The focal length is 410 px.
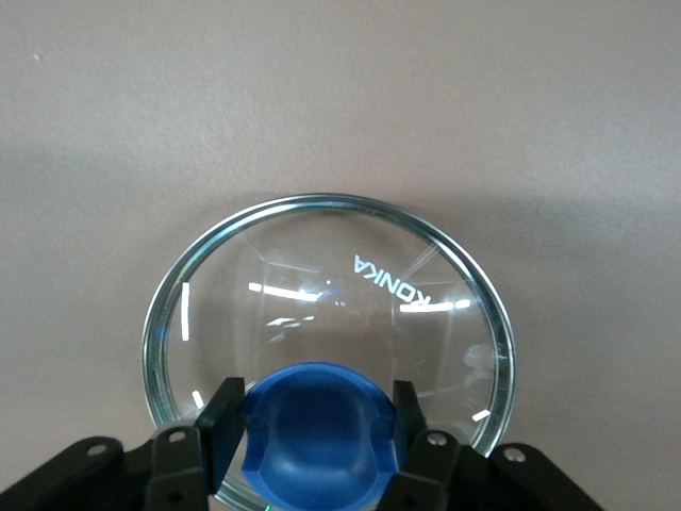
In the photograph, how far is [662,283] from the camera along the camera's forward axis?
222mm

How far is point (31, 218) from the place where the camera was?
0.22 metres

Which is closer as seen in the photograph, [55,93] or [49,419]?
[55,93]

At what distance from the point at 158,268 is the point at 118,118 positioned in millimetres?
79

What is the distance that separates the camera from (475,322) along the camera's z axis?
20.5 centimetres

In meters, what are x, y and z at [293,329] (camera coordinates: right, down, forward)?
(-0.026, 0.036, 0.215)

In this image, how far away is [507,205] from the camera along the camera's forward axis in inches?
8.46

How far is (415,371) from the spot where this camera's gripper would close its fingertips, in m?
0.07

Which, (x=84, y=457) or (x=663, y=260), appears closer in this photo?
(x=84, y=457)

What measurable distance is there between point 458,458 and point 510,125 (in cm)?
16.5

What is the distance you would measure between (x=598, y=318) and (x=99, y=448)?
23.7cm

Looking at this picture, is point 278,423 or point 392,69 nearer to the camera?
point 278,423

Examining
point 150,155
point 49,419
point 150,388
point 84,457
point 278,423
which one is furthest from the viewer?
point 49,419

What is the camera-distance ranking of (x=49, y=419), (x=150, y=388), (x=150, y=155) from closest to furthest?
(x=150, y=388)
(x=150, y=155)
(x=49, y=419)

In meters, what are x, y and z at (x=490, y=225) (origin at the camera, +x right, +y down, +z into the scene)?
(0.077, -0.018, 0.217)

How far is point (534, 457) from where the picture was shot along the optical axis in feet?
0.34

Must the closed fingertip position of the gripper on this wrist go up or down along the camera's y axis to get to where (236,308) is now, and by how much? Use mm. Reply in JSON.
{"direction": "up", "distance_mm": 37}

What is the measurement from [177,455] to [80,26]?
208 millimetres

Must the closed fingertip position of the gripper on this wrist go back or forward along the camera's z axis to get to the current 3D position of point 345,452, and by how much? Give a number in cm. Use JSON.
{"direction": "back", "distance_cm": 2.1}

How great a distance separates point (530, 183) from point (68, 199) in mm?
242

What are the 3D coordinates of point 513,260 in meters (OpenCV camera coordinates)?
(0.091, 0.000, 0.220)

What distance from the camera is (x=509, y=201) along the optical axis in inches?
8.44

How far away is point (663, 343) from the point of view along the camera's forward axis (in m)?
0.23

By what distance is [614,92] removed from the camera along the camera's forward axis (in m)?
0.20

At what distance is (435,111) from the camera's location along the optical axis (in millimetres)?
206

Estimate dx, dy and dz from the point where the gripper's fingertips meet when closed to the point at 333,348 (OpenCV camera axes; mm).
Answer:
(5, -16, 52)

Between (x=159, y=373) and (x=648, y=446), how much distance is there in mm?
275
